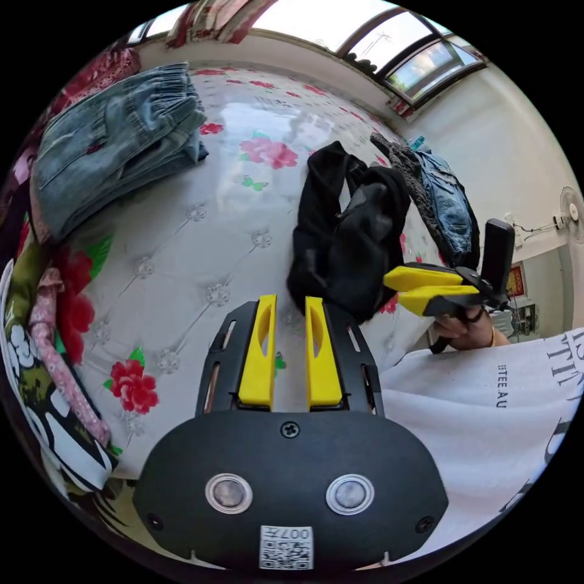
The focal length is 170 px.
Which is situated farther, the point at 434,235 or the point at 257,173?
the point at 434,235

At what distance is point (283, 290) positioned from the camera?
285mm

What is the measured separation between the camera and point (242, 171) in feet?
0.983

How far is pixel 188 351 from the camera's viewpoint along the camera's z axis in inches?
8.18

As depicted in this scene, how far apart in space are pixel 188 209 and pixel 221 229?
0.075 m

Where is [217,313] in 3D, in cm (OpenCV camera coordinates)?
(-11.3, 2.3, 23.6)

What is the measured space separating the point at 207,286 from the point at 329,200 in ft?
1.014

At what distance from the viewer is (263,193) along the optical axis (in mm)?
308

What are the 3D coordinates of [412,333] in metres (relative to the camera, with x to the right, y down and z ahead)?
(0.338, 0.101, 0.416)

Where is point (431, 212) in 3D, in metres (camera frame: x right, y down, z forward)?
(0.705, -0.442, 0.645)

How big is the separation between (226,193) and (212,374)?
32.7cm

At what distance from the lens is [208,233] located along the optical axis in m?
0.250

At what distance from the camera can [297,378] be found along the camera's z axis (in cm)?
26.1

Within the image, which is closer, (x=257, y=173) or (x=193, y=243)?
(x=193, y=243)

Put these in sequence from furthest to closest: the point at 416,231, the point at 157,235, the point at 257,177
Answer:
the point at 416,231, the point at 257,177, the point at 157,235

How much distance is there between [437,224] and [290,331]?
36.73 inches

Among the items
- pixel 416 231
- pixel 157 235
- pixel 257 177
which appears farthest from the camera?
pixel 416 231

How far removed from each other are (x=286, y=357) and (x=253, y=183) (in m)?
0.343

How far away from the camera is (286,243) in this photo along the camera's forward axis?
0.305m

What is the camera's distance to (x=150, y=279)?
0.200 metres

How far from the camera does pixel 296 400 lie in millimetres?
251

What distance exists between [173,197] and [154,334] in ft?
0.781

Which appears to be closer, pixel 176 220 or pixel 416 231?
pixel 176 220
